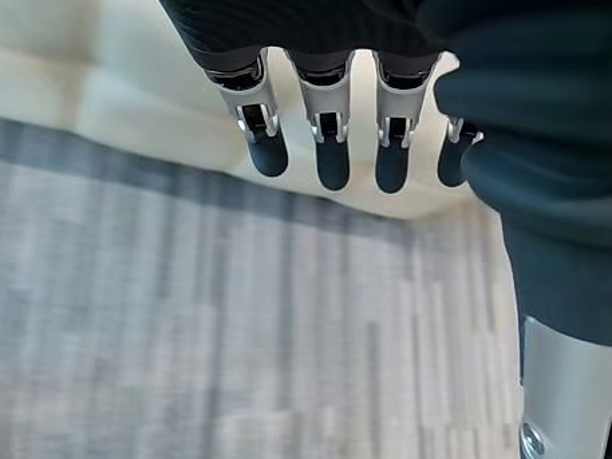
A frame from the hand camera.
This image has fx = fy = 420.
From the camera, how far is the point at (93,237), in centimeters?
62.1 centimeters from the camera.
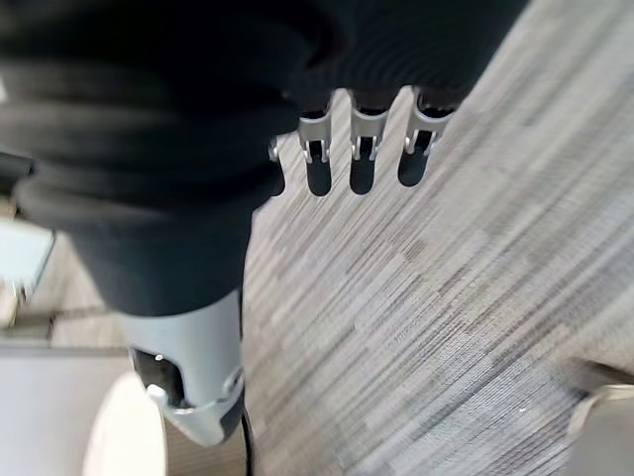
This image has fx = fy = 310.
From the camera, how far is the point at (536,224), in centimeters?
56.6 centimeters from the camera.
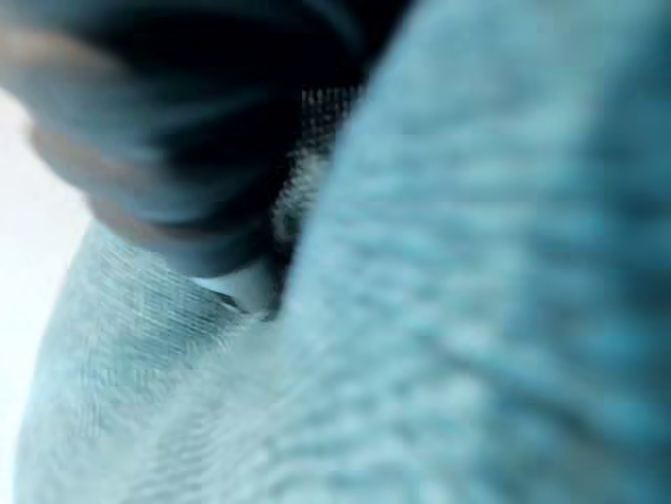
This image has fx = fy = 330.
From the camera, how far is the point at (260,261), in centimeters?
8.2 centimeters from the camera.
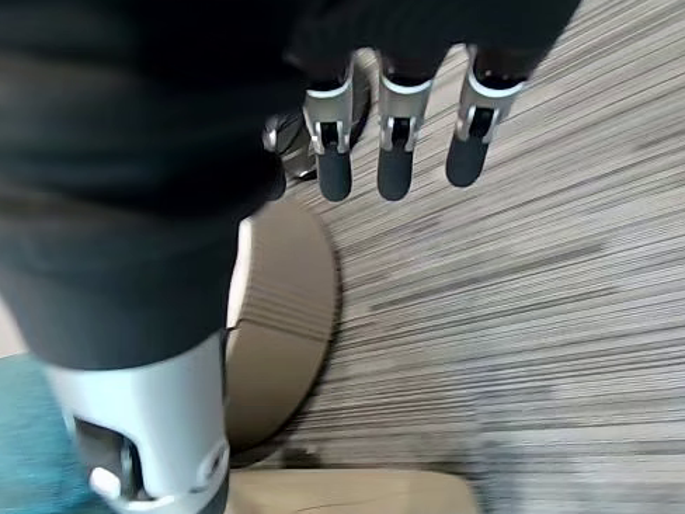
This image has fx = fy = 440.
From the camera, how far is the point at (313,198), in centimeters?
104.7 centimeters from the camera.
